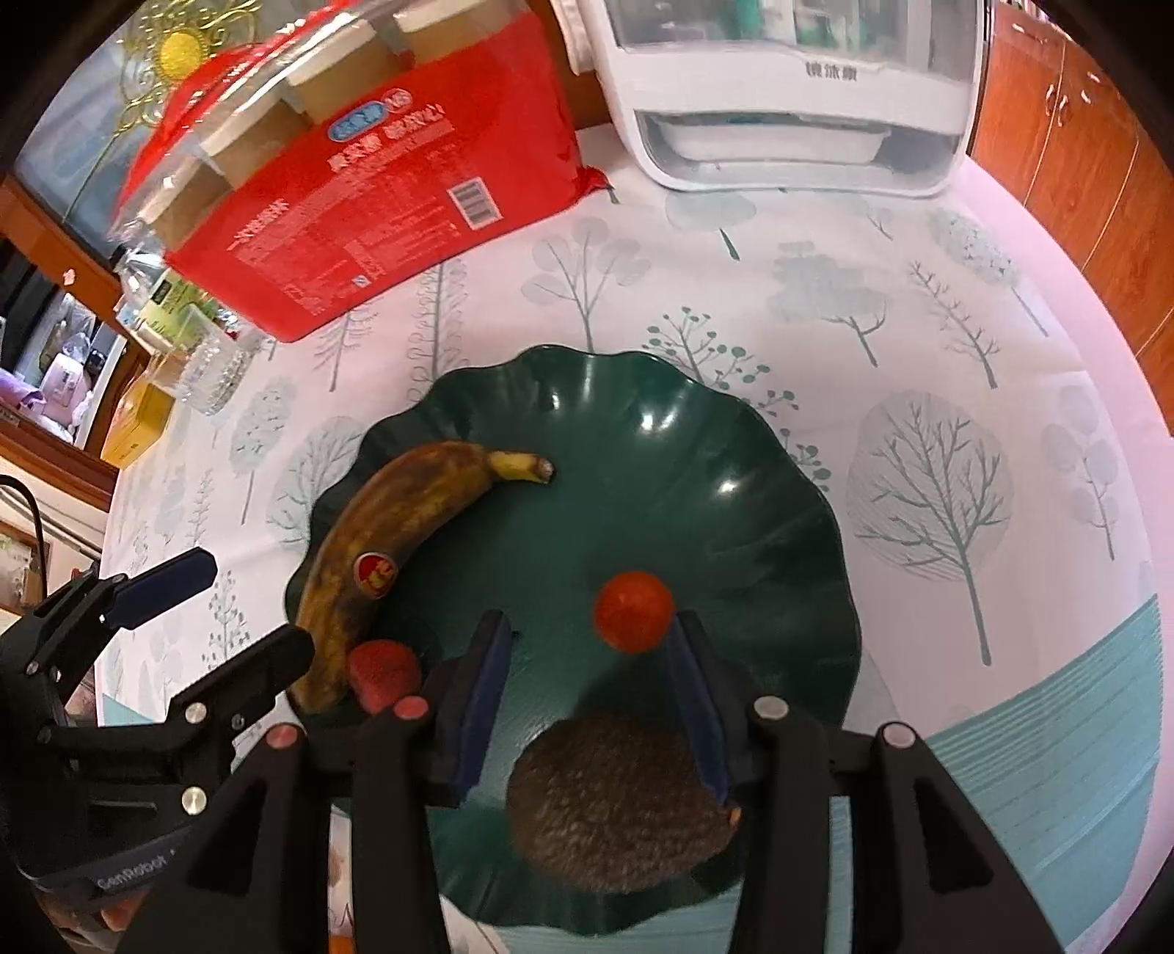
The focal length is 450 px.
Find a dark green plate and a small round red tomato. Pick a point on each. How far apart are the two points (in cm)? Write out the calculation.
Dark green plate: pixel (771, 470), depth ≈ 15.0 cm
Small round red tomato: pixel (635, 611), depth ≈ 14.0 cm
Difference in the image plane ≈ 6.8 cm
Depth difference = 15.0 − 14.0 = 1.0 cm
Total distance = √(difference in the image plane² + depth difference²) = √(6.8² + 1.0²) = 6.9 cm
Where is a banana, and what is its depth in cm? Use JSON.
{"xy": [397, 544], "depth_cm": 17.2}
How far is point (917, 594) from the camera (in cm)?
14.2
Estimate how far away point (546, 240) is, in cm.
25.8
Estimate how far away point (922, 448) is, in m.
0.159
